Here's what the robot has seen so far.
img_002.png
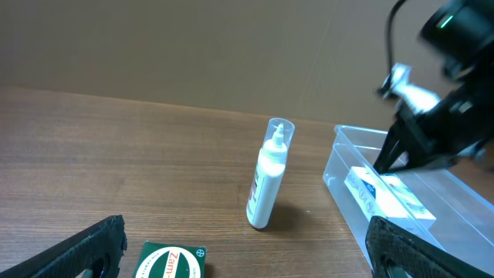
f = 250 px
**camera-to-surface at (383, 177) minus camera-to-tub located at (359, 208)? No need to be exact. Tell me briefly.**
7 cm more distance.

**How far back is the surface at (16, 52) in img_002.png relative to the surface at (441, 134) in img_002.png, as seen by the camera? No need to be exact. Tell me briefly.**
Depth difference is 22 cm.

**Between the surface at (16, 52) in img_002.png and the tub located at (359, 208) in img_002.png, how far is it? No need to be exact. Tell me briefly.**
Somewhere around 67 cm.

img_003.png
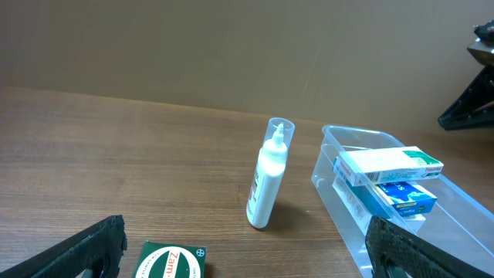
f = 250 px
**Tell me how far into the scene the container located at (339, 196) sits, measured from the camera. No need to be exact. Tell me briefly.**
I'd estimate 35 cm.

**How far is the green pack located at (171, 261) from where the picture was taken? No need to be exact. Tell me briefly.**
23 cm from the camera.

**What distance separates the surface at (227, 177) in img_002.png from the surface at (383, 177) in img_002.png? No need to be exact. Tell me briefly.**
About 25 cm, straight-line.

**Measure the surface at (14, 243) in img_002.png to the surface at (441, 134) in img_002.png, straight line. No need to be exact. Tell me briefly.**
Estimated: 44 cm.

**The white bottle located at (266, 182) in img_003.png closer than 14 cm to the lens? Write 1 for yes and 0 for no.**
0

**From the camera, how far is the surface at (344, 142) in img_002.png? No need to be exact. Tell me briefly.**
It's roughly 36 cm from the lens.

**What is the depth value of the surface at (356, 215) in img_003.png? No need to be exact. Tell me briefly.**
Estimated at 31 cm.

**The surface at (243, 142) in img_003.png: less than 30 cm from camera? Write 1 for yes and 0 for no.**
0

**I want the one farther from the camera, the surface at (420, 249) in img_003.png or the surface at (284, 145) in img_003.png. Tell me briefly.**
My answer is the surface at (284, 145) in img_003.png.

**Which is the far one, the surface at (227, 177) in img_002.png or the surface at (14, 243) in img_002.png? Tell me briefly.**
The surface at (227, 177) in img_002.png, it's more distant.

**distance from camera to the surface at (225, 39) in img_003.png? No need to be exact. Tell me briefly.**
The depth is 53 cm.

